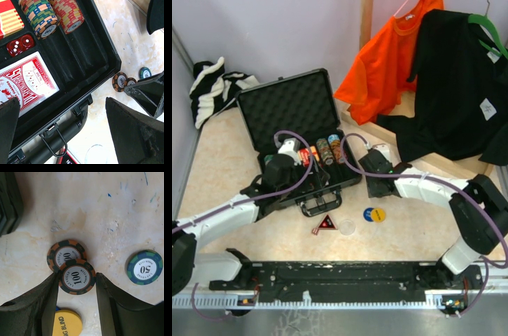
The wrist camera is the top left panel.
Given the gripper's current pointing direction, how far ahead of the fingertips is the card deck at pixel x=20, y=83?
4.3 centimetres
how far till the fingertips are even with the stacked chips at pixel x=46, y=17
11.2 centimetres
left shift needed to align gripper with the card deck at pixel x=20, y=83? (yes/no)
yes
How far left or right should I steer the arm to line up with the stacked chips at pixel x=46, y=17?
2.1 centimetres to the left
